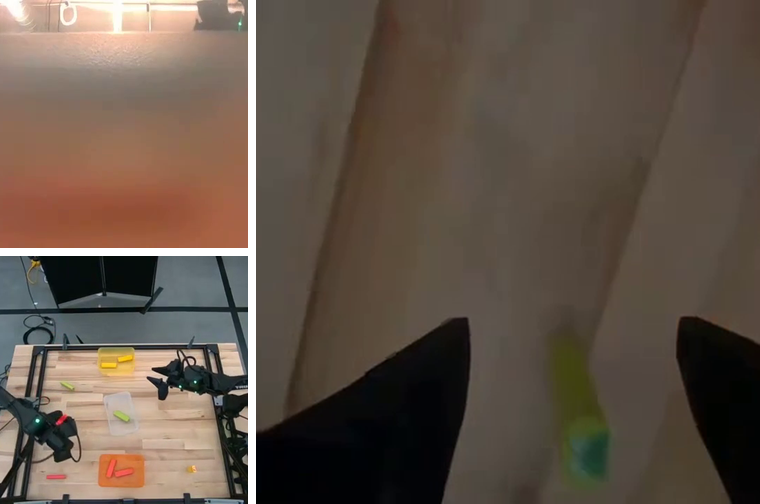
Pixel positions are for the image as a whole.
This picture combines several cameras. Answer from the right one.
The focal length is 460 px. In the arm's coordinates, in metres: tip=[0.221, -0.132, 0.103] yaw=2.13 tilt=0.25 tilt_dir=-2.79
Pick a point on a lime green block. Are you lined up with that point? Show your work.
Lime green block: at (580, 411)
Spot straight below the gripper: (543, 273)
Error right in the image ≈ 0.008 m
Error up in the image ≈ -0.040 m
Image right, in the arm's axes = (cos(yaw), sin(yaw)) = (cos(2.13), sin(2.13)) = (-0.531, 0.848)
Image up, in the arm's axes = (-sin(yaw), cos(yaw)) = (-0.848, -0.531)
Move = error right × image right + error up × image up = 0.008 × (-0.531, 0.848) + (-0.040) × (-0.848, -0.531) = (0.030, 0.028) m
Target = tip + move = (0.221, -0.132) + (0.030, 0.028) = (0.251, -0.104) m
Length of the move = √(0.030² + 0.028²) = 0.041 m
Lined up (within 0.02 m)? 0.041 ≥ 0.02, so no
